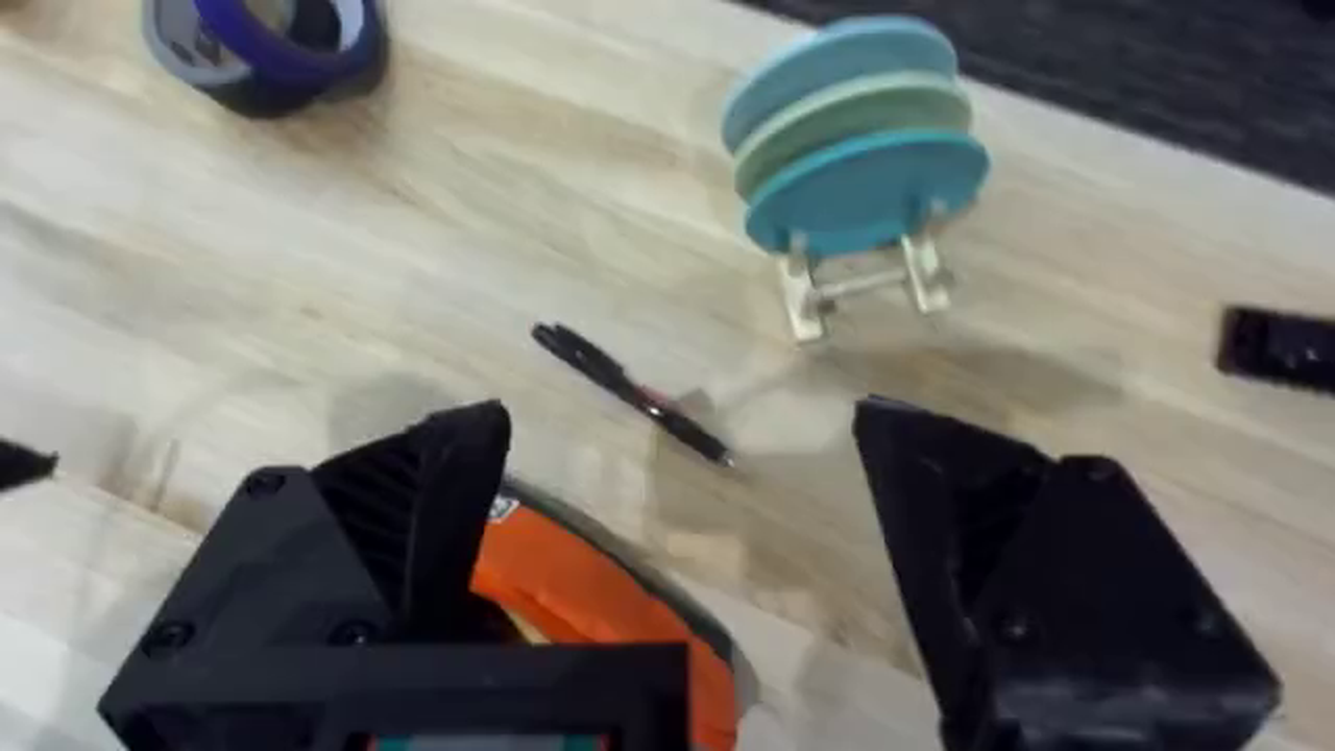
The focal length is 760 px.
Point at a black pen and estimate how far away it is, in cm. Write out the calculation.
Pixel: (564, 343)
Edges: (538, 325), (731, 457)
Size in pixels = √((731 − 538)² + (457 − 325)²) = 234 px
Actual size ≈ 13.1 cm
Distance = focal length × actual size / size in pixels = 760 × 13.1 / 234 = 42.5 cm
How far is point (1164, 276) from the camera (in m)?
0.41
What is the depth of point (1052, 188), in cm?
41.7
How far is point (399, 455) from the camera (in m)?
0.19
